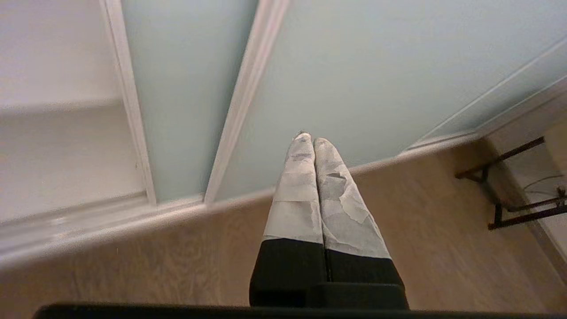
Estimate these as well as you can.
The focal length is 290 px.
**Depth ordering question: the sliding wardrobe door at <355, 66> in front of pixel <40, 238> relative to the camera? (yes/no)
Answer "not visible" if you can't see it.**
yes

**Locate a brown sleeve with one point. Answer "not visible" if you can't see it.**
not visible

**Guess how far pixel <413, 150> is from the lens.**
1493 mm

